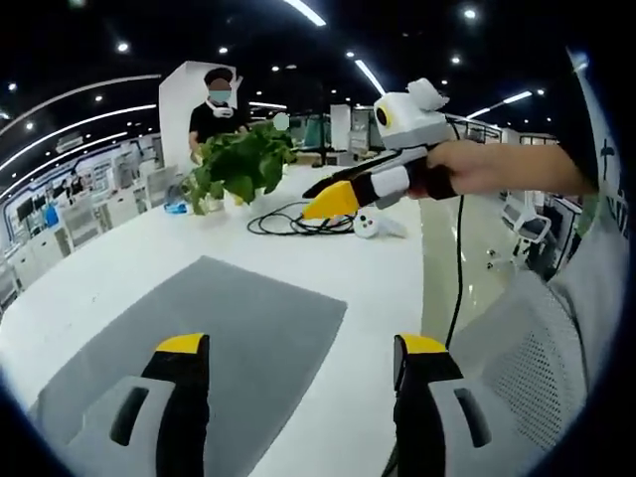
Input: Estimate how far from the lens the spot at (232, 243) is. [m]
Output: 0.496 m
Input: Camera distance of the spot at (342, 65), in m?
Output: 3.314 m
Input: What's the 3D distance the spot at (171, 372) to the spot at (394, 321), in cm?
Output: 28.4 cm
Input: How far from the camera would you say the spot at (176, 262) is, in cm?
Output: 42.0 cm
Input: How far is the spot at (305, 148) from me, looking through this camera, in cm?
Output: 169.9 cm
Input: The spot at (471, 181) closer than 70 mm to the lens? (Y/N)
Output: N
